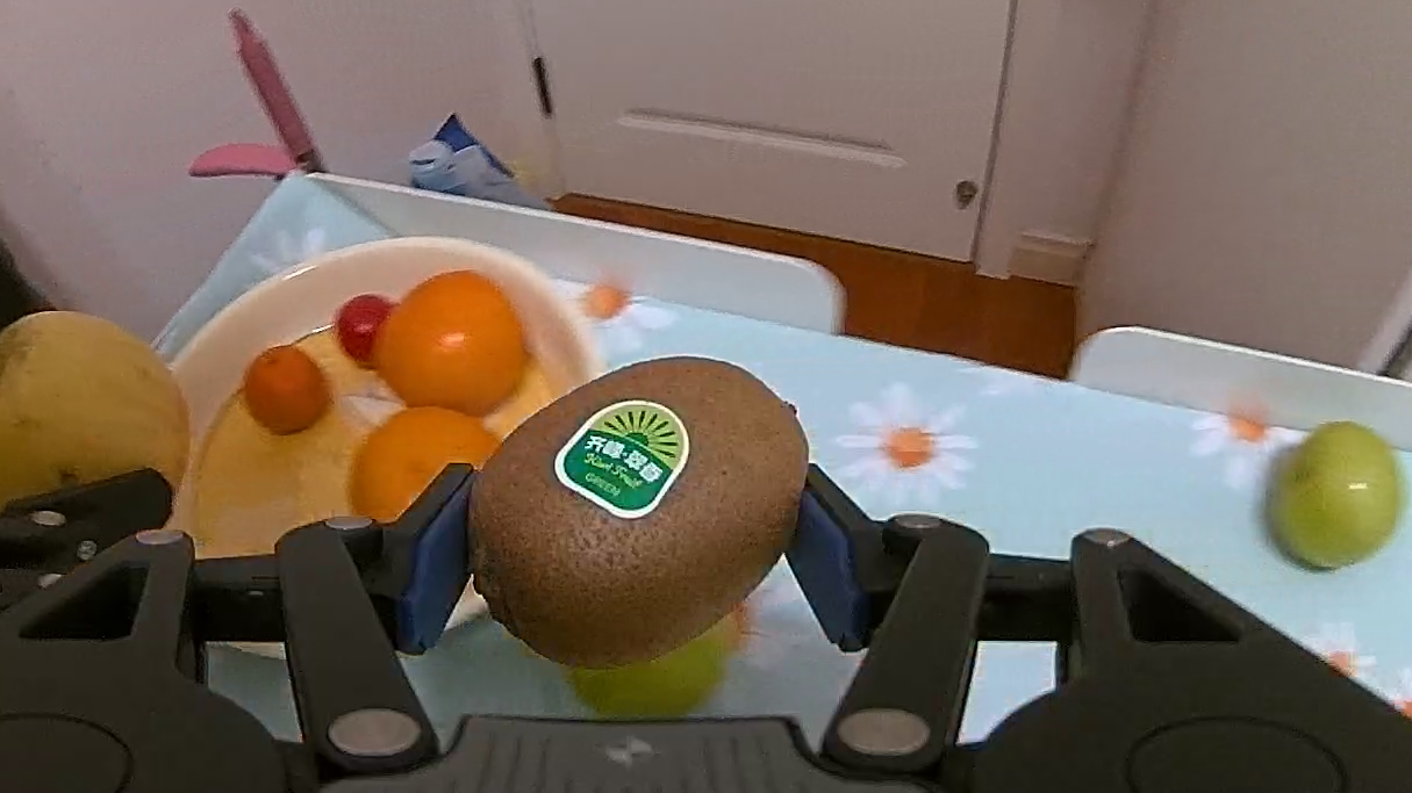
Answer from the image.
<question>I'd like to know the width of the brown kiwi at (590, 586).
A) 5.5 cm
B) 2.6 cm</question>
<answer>A</answer>
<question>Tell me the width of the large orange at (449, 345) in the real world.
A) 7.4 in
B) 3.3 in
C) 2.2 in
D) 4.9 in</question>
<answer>C</answer>
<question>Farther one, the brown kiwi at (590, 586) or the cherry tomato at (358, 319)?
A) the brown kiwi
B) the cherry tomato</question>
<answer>B</answer>
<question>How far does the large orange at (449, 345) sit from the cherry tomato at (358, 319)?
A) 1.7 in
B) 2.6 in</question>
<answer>B</answer>
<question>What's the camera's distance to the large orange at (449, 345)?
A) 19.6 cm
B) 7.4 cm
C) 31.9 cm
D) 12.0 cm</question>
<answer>C</answer>
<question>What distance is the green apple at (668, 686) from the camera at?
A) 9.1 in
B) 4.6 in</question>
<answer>A</answer>
